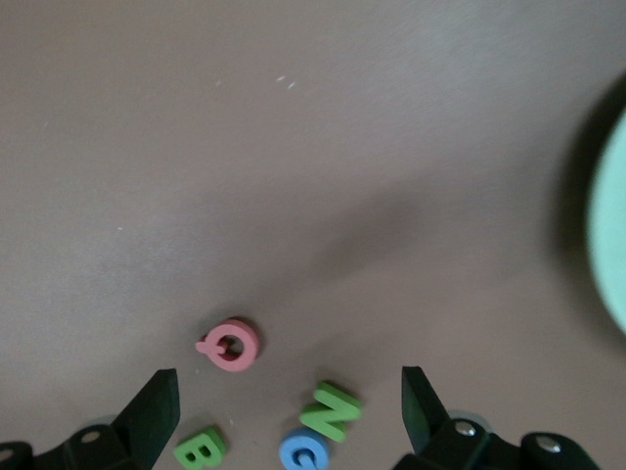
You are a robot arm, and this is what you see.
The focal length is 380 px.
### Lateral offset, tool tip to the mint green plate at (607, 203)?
Right by 15.2 cm.

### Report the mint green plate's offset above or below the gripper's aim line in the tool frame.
Up by 7.3 cm.

